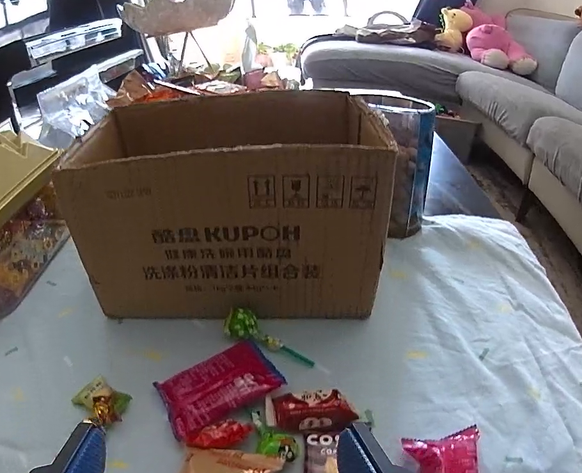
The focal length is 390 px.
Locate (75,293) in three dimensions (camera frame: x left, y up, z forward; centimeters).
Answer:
(21.2, -5.0, 34.6)

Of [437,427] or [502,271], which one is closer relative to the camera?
[437,427]

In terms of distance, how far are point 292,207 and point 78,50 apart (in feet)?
6.597

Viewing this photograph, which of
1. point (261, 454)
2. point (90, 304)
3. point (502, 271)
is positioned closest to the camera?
point (261, 454)

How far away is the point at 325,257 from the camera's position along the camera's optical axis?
0.918ft

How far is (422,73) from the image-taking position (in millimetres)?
1703

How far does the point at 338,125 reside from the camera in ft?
1.209

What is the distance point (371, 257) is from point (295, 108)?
0.163 metres

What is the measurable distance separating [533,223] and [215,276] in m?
1.366

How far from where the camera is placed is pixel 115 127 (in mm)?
354

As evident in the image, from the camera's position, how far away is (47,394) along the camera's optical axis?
24.5cm

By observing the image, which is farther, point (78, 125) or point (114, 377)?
point (78, 125)

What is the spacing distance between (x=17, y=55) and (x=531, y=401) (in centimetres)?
185.1

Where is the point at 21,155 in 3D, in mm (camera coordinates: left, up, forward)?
(290, 107, 360)

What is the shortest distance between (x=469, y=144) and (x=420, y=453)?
1.657 m

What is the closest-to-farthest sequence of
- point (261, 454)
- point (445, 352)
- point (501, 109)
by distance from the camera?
point (261, 454), point (445, 352), point (501, 109)

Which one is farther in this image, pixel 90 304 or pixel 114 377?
pixel 90 304

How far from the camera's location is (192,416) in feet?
0.732

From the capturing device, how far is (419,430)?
23.3 centimetres

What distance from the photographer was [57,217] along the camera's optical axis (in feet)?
1.348

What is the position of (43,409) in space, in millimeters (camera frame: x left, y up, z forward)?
(186, -126, 233)

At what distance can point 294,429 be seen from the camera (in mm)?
227

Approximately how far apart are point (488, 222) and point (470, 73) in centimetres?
146.2
